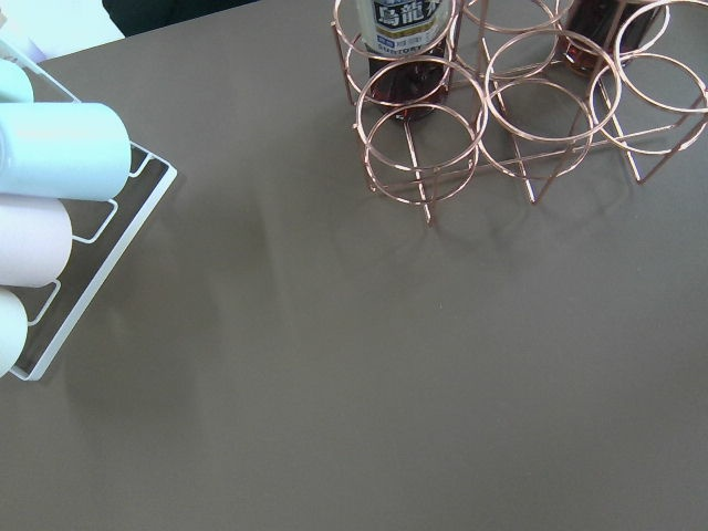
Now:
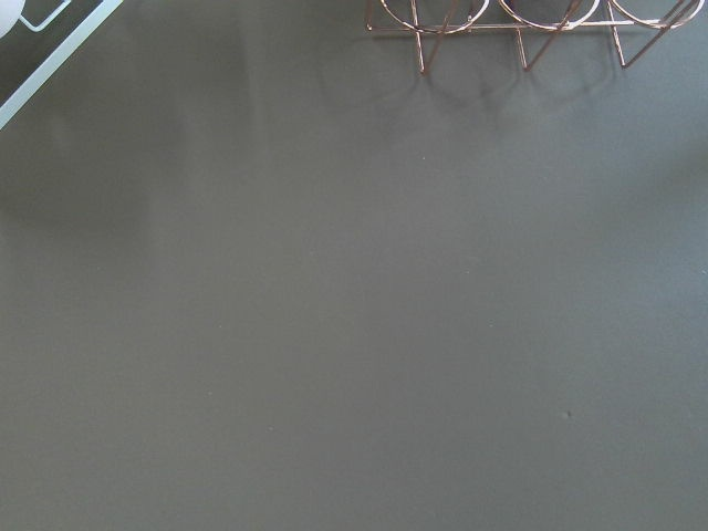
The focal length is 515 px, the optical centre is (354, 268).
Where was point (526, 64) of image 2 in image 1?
[533, 198]
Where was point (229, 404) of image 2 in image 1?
out of view
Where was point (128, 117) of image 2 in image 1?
[172, 305]
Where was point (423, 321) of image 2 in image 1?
[456, 475]
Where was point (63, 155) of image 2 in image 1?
[121, 346]
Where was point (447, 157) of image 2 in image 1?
[463, 303]
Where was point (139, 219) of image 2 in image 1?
[187, 398]
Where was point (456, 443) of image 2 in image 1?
out of view
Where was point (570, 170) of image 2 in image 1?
[594, 299]
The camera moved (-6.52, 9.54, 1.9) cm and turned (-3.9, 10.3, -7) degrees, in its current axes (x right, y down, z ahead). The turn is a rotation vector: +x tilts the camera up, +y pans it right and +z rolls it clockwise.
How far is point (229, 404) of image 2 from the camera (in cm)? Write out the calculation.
In image 1: out of view, so can't triangulate
Estimated depth ≈ 37.1 cm
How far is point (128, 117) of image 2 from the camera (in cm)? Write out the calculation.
In image 1: (172, 305)
Lens distortion: small
With the camera's turn undone = (172, 305) rotated by (3.9, -10.3, 7) degrees = (59, 241)
Parallax in y = 241 − 117 = 124 px
Pixels from centre = 241 − 268 = -27 px
Depth = (focal length × move down − pixels from centre × move ahead) / parallax = (515 × 9.54 − (-27) × 1.9) / 124 = (4913.1 − (-51.3)) / 124 = 4964.4 / 124 = 40.0 cm
